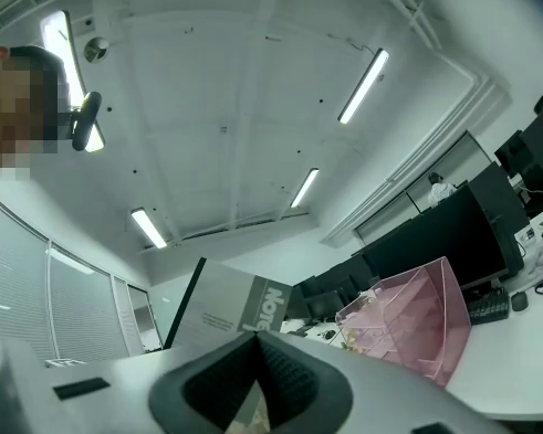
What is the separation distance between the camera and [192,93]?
169.1cm

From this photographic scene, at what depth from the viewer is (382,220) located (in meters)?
3.534

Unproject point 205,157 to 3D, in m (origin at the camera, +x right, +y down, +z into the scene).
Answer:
(-1.031, -0.969, 2.504)

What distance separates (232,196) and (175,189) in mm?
1097

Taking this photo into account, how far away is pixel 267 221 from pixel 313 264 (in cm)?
170.3

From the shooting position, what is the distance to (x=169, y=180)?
251.3 cm

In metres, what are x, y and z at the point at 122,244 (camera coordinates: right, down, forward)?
(-2.715, 0.414, 2.360)

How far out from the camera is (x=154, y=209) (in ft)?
9.332

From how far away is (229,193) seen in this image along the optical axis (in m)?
3.455

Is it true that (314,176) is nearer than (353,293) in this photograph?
No

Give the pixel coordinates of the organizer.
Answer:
[410,317]

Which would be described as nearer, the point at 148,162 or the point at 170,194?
the point at 148,162

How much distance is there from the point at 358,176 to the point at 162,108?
3719 mm

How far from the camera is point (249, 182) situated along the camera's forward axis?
3.371m

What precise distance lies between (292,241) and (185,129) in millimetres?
3449

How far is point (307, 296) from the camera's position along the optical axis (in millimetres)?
1847

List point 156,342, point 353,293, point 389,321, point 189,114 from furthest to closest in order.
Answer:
point 156,342 > point 189,114 > point 353,293 > point 389,321

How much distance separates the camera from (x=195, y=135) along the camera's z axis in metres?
2.146
